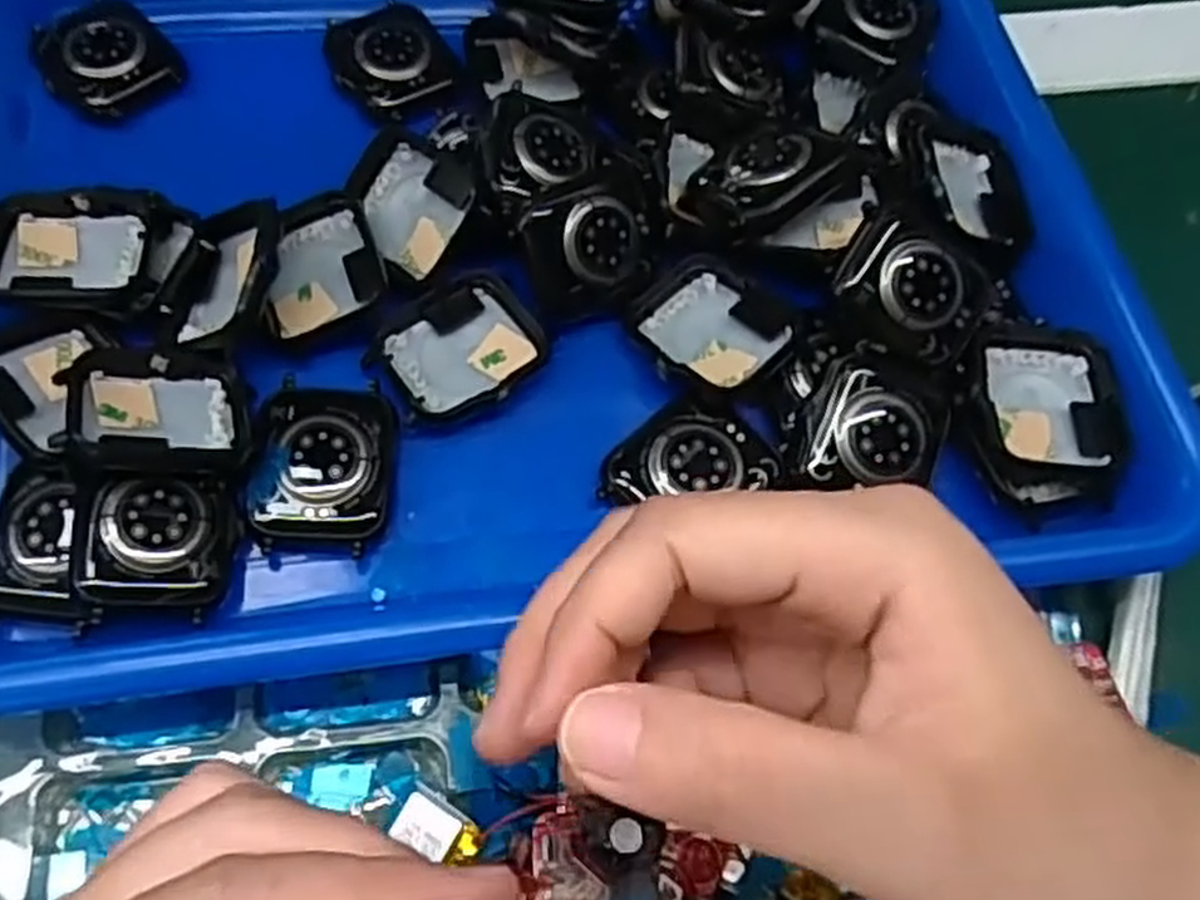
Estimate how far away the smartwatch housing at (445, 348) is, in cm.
26.8
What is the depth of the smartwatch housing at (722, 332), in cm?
27.5
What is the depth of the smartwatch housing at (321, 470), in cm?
24.9
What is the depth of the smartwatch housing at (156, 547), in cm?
23.1
